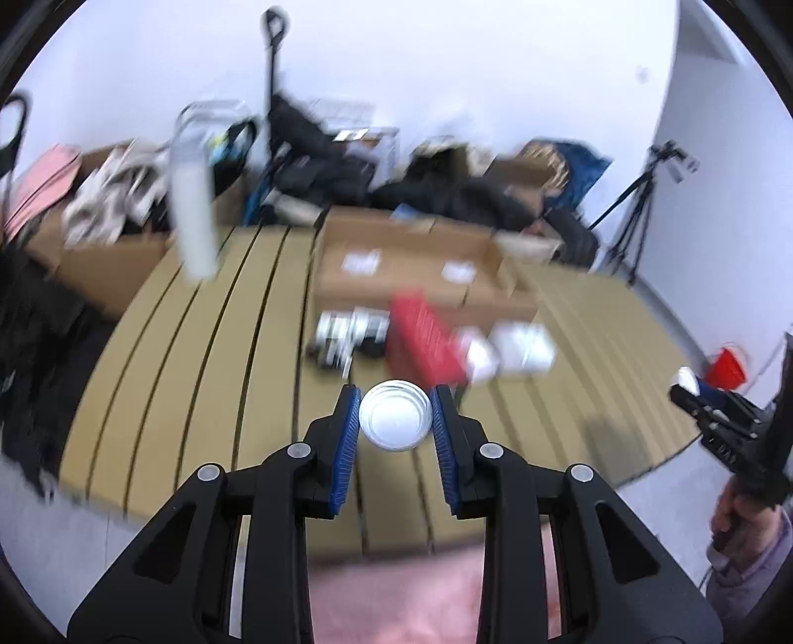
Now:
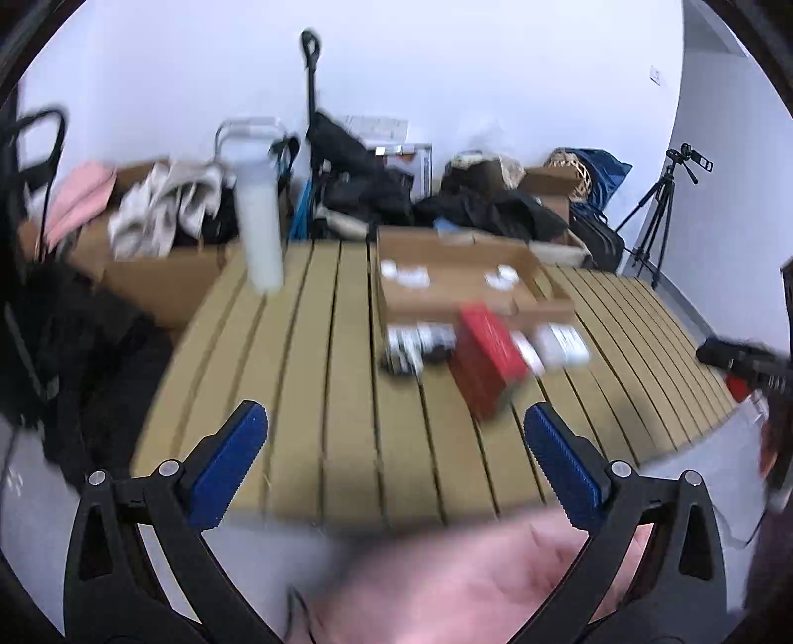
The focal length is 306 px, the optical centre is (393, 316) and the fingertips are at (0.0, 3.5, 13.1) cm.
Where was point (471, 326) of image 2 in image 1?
[402, 315]
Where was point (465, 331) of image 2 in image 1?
[396, 321]
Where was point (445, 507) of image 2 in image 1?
[368, 531]
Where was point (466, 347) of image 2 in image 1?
[396, 338]
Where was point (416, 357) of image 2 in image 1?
[344, 349]
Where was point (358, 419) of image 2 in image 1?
[277, 413]
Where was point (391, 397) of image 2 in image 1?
[314, 392]
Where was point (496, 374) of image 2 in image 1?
[425, 369]
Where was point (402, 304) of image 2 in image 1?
[339, 290]
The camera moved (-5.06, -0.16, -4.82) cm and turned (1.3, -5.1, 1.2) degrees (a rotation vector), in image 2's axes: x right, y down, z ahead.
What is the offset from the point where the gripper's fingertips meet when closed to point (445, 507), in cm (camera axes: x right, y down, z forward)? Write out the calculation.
Same point in image 1: (368, 531)
Lens distortion: too large to triangulate
Depth: about 26.0 cm
Right of the camera: about 5.3 cm
Down from the camera: about 19.2 cm
Offset = (right, down, depth) - fingertips = (5.3, 19.2, 26.0) - (0.0, 3.5, 13.1) = (5.3, 15.7, 12.9) cm
Between the fingers? no
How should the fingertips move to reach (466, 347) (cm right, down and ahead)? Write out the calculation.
Same point in image 1: (396, 338)
Lens distortion: small
With the camera's turn undone = (396, 338) rotated by (-1.3, 5.1, -1.2) degrees = (424, 345)
Shift in x = 424 - 466 = -42 px
Pixels from centre = 424 - 393 = 31 px
Depth = (focal length * move right - pixels from centre * move ahead) / shift = (306 * (-5.06) - 31 * (-4.82)) / (-42) = (-1548.36 - (-149.42)) / (-42) = -1398.94 / (-42) = 33.3 cm
Right of the camera: about 8.1 cm
Down from the camera: about 3.4 cm
Offset = (right, down, depth) - fingertips = (8.1, 3.4, 33.3) - (0.0, 3.5, 13.1) = (8.1, -0.1, 20.2) cm
Between the fingers? no
